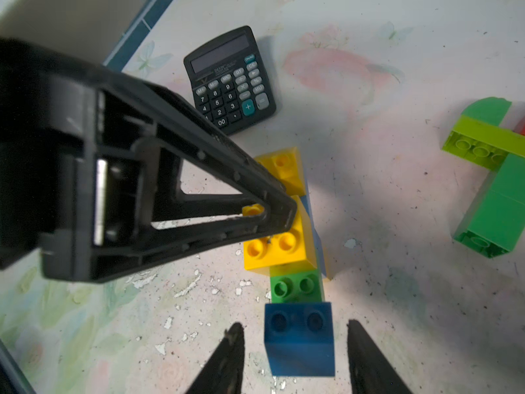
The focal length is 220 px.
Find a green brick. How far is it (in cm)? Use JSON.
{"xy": [296, 288], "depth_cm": 12.4}
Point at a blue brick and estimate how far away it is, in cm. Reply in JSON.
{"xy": [298, 324], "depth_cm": 10.0}
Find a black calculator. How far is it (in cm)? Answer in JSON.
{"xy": [226, 71], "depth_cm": 34.9}
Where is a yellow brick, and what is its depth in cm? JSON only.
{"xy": [283, 162], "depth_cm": 13.7}
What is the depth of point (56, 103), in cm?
6.2
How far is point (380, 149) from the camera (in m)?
0.26
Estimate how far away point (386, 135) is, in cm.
26.9
